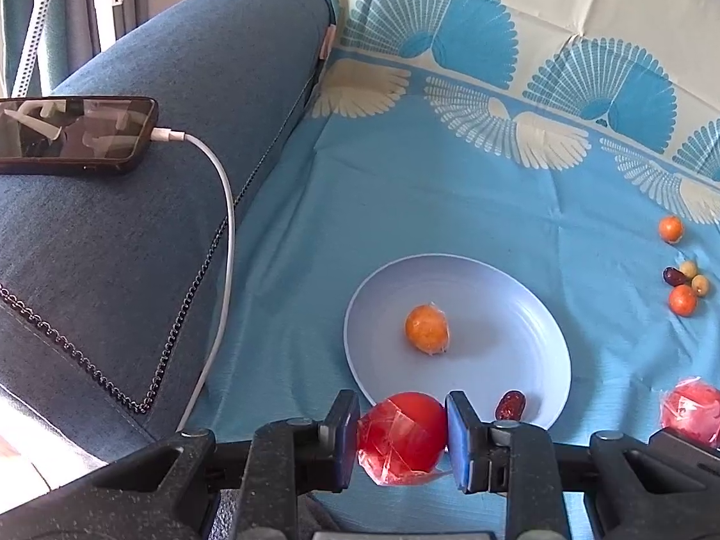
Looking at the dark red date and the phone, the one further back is the dark red date.
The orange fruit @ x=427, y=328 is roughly 1.4 inches across.
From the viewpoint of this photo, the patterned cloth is 21.9 inches away.
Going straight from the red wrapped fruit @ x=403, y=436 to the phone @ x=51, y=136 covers 11.4 inches.
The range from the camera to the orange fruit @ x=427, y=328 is 15.1 inches.
